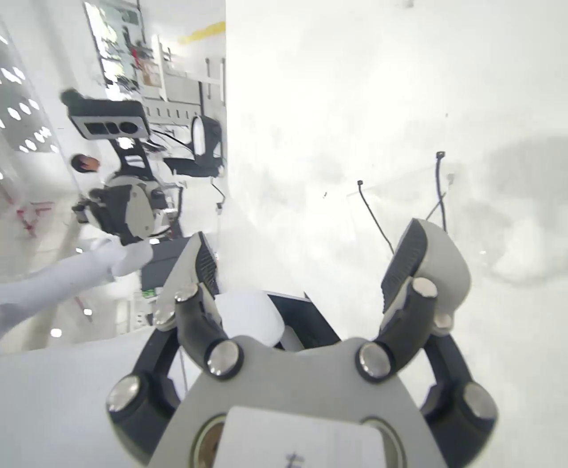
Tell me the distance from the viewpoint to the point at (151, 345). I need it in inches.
2.8 inches or so.
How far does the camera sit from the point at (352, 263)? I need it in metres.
I'd say 0.278 metres.
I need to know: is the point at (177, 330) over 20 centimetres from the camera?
Nope
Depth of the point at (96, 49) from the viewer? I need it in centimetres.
The camera is 411.7 centimetres from the point at (96, 49).
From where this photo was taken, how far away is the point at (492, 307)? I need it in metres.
0.159 metres, roughly.
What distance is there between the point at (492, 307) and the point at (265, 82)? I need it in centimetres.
Around 47.1 centimetres, point to point.
